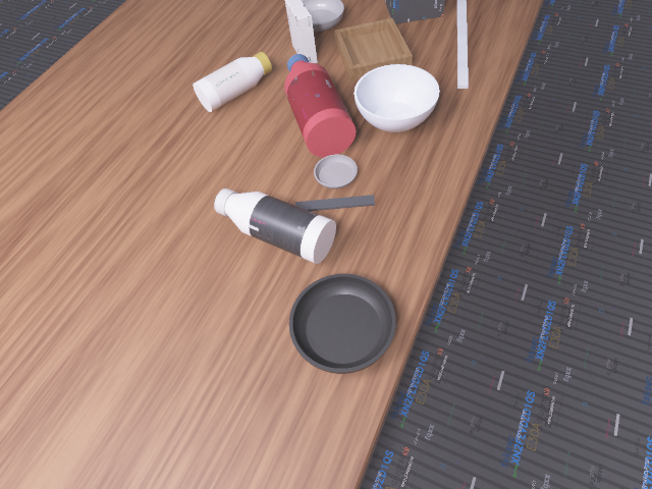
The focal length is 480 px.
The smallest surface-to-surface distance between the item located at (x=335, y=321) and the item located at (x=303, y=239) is 2.1 cm.
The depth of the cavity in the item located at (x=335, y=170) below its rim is 0.8 cm.
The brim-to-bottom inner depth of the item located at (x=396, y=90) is 4.1 cm.
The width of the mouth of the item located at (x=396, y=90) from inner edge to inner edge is 9.9 cm.
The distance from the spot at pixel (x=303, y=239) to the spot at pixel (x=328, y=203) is 8.9 cm.
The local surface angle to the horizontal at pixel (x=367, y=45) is 0°.
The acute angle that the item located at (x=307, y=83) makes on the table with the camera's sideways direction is 73°.
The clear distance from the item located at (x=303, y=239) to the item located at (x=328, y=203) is 1.7 cm.
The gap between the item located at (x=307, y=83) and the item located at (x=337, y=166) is 0.7 cm.
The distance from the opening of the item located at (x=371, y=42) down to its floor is 1.3 cm.
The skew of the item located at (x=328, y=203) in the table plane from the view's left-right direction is 2°.
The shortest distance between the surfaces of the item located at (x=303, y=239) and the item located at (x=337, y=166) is 5.5 cm.
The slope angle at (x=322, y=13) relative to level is 2°.
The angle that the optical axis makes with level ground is 56°.
